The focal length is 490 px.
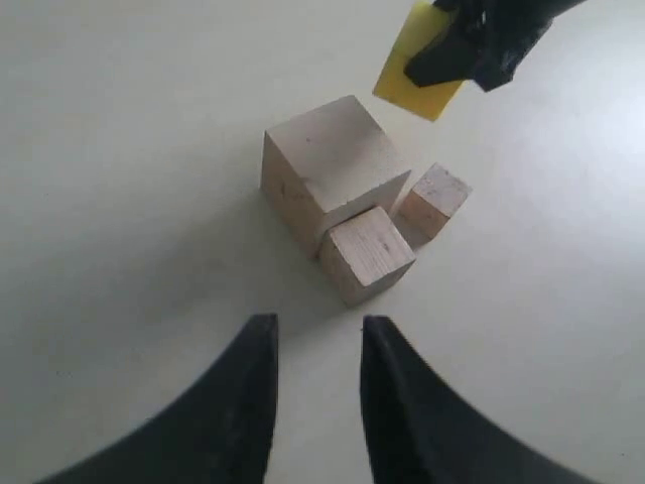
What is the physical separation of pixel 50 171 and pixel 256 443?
39.1cm

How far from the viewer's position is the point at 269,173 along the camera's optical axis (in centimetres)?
39.5

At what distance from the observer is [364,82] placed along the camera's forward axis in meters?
0.506

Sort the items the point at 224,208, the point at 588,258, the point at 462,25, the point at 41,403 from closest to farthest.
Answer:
the point at 462,25 < the point at 41,403 < the point at 224,208 < the point at 588,258

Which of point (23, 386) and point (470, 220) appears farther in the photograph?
point (470, 220)

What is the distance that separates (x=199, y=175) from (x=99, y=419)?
200 millimetres

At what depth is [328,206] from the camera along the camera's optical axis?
339 mm

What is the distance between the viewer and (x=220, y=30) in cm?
51.1

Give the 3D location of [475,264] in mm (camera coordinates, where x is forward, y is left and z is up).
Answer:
(426, -133, -39)

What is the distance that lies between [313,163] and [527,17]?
160 millimetres

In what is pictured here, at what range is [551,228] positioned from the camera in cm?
45.5

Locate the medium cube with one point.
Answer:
(367, 251)

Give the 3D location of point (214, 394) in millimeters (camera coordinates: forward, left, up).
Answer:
(80, 17, -28)

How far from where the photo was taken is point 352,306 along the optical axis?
1.276 ft

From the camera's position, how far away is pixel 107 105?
44.8 centimetres

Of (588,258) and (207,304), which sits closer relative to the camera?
(207,304)

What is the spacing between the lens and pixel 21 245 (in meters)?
0.376

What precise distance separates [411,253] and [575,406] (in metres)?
0.173
